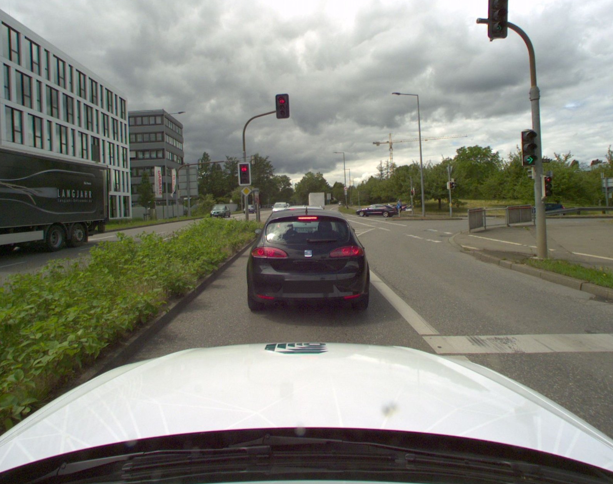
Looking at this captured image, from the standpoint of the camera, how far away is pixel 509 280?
7.40 m

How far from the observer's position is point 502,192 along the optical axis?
4899 cm

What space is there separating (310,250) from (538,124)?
7.21 m

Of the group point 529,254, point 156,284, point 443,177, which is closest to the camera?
point 156,284

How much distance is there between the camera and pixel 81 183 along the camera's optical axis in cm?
1435

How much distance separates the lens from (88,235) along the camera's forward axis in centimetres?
1501

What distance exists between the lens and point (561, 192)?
42.2 meters

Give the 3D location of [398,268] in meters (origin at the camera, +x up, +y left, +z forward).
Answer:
(-0.57, -2.11, 8.81)

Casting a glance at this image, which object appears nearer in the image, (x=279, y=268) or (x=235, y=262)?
(x=279, y=268)

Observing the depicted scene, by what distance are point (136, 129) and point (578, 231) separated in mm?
72949

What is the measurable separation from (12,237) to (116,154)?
43695 mm

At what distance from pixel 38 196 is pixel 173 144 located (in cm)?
6988

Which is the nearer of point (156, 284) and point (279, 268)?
point (279, 268)

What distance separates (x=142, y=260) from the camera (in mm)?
6629

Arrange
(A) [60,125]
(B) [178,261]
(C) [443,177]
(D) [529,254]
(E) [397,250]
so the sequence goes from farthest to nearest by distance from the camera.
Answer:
(C) [443,177] > (A) [60,125] > (E) [397,250] > (D) [529,254] > (B) [178,261]

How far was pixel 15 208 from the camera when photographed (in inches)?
437

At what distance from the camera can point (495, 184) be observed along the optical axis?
50.5 meters

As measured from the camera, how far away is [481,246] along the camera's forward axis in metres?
12.3

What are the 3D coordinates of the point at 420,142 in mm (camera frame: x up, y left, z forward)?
(8204, -9401, 30632)

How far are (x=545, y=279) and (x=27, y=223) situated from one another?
46.2 feet

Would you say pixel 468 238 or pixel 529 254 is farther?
pixel 468 238

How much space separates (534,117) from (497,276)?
4.05 meters

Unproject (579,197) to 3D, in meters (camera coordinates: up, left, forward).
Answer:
(4.91, -29.52, 41.41)
